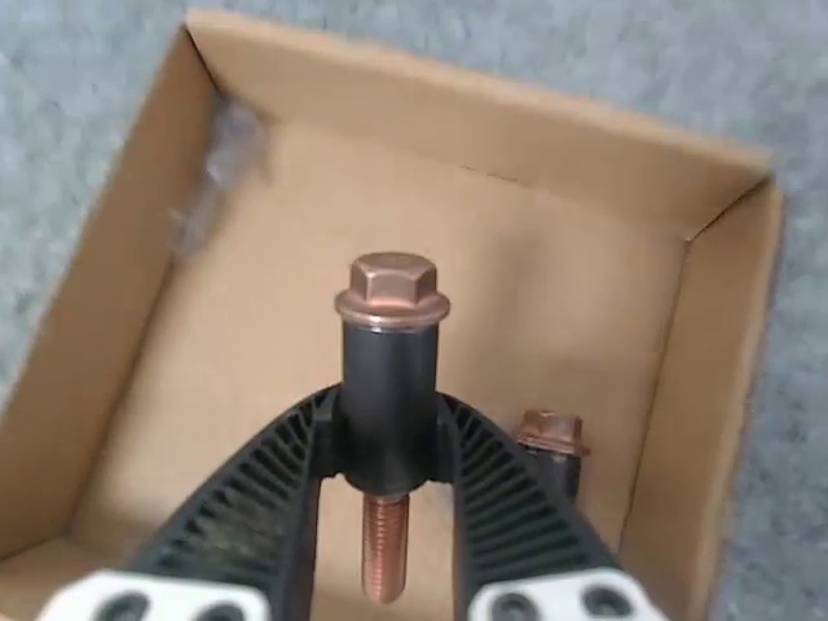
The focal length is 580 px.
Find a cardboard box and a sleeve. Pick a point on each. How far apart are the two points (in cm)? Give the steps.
Cardboard box: pixel (492, 123), depth ≈ 17.4 cm
Sleeve: pixel (386, 369), depth ≈ 10.9 cm
Offset in the image plane ≈ 7.2 cm
Depth offset = 17.4 - 10.9 = 6.5 cm
Total distance = sqrt(offset in the image plane^2 + depth offset^2) = sqrt(7.2^2 + 6.5^2) = 9.7 cm
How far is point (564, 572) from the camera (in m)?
0.080
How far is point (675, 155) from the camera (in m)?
0.162
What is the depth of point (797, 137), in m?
0.198
